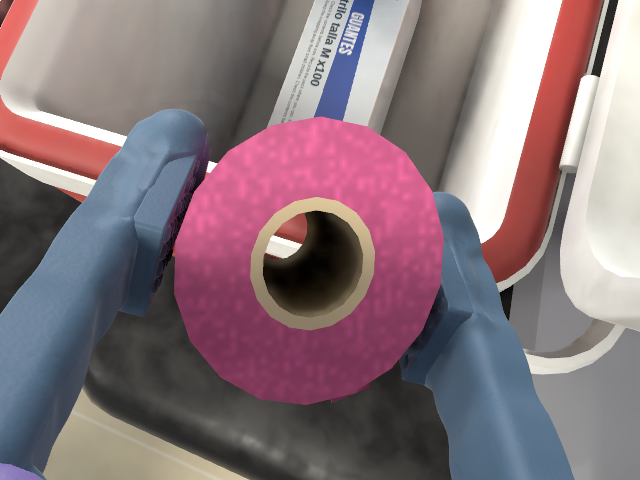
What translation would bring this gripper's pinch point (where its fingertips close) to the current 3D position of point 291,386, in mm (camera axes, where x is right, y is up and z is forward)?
(-1, -34, -34)

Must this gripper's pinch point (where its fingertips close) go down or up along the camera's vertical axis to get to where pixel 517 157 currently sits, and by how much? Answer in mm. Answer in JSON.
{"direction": "up", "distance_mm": 25}

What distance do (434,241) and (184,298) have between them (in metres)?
0.046

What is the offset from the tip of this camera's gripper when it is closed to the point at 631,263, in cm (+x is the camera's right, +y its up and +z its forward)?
(11.1, -1.6, 5.7)

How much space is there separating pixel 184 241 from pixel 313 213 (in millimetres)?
56

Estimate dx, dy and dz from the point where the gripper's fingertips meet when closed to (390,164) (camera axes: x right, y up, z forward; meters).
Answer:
(0.017, 0.006, -0.035)

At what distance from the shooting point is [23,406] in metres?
0.064

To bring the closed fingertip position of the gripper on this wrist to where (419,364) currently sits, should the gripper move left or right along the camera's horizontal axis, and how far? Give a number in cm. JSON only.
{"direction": "right", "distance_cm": 2.4}

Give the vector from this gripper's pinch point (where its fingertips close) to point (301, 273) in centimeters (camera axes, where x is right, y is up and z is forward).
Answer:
(0.0, -1.6, 0.8)

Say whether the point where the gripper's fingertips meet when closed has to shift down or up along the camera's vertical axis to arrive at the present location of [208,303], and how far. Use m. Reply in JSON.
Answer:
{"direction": "down", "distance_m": 0.019}

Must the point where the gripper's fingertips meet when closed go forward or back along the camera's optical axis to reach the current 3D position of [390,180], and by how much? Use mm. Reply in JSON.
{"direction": "back", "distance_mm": 35}

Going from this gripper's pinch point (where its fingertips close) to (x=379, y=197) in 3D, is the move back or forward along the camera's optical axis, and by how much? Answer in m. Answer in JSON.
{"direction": "back", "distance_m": 0.035}

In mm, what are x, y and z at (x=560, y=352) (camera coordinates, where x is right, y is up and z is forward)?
(112, -52, 262)

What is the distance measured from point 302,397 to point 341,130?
48mm

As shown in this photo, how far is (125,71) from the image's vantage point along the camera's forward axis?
0.320m

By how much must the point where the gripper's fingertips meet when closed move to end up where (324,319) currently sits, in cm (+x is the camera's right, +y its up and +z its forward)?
(0.5, -2.2, -3.5)

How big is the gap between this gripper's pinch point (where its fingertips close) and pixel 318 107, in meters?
0.265

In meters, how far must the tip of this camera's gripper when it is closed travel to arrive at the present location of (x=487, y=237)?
0.107

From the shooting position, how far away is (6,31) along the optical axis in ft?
0.816

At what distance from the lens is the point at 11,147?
0.239m
